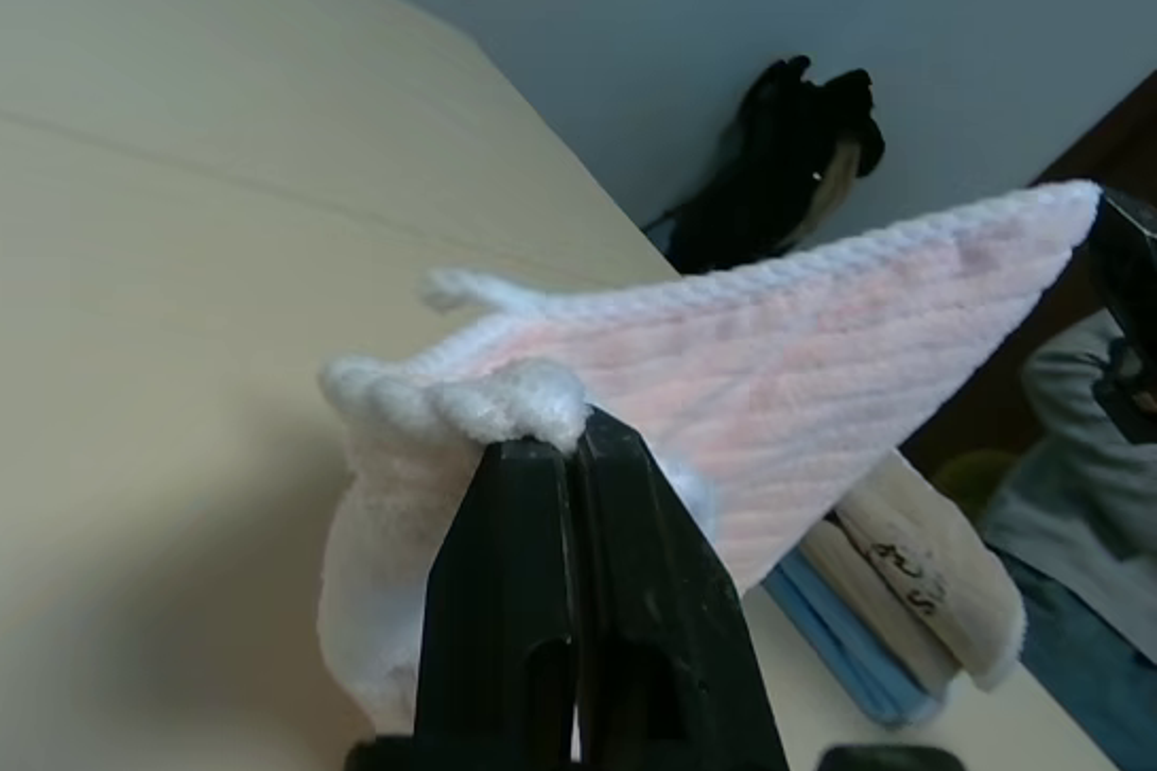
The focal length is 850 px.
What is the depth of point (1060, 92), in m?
1.741
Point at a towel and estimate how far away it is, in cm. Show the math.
Pixel: (875, 680)
Opposite edges: (829, 666), (867, 629)
Apparent size = √((867 - 829)² + (666 - 629)²) = 53 px
Physical size ≈ 3.0 cm
Depth = focal length · physical size / apparent size = 850 · 3.0 / 53 = 48.1 cm
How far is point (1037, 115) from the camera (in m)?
1.767
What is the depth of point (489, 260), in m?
0.625
